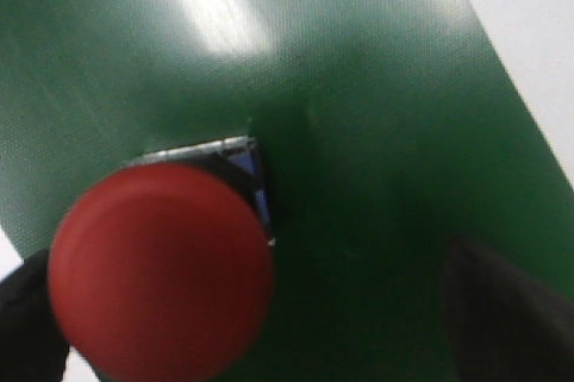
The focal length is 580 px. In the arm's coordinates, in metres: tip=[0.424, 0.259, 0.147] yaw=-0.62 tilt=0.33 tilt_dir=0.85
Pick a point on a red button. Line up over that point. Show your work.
Red button: pixel (160, 279)
Going straight down, the gripper lands at: (264, 289)
Offset right in the image ~ -0.016 m
Offset up in the image ~ 0.012 m
Image right, in the arm's axes = (cos(yaw), sin(yaw)) = (cos(-0.62), sin(-0.62)) = (0.814, -0.581)
Image up, in the arm's axes = (-sin(yaw), cos(yaw)) = (0.581, 0.814)
Move = offset right * image right + offset up * image up = -0.016 * (0.814, -0.581) + 0.012 * (0.581, 0.814) = (-0.006, 0.019) m
Goal = tip + move = (0.424, 0.259) + (-0.006, 0.019) = (0.418, 0.278) m
Distance to move = sqrt((-0.006)**2 + 0.019**2) = 0.01992 m
Lined up before the move (within 0.02 m)? 0.01992 < 0.02, so yes
